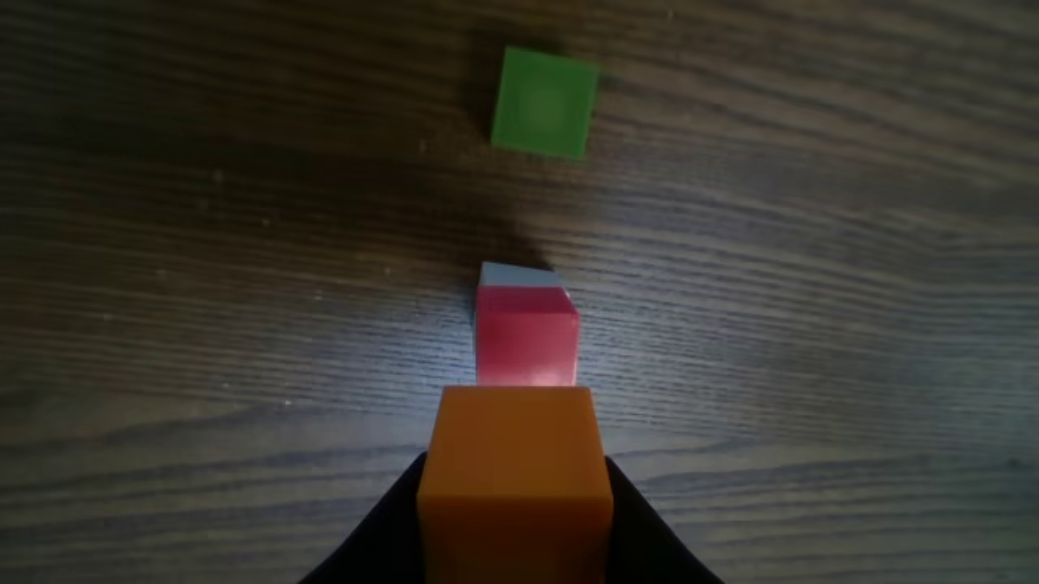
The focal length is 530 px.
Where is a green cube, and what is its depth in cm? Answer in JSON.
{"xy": [544, 99], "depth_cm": 14.3}
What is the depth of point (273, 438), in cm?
19.0
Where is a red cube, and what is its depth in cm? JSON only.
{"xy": [528, 344], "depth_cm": 13.7}
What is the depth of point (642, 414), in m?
0.20
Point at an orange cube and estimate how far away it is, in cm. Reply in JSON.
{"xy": [518, 476], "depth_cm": 7.2}
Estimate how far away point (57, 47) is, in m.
0.15
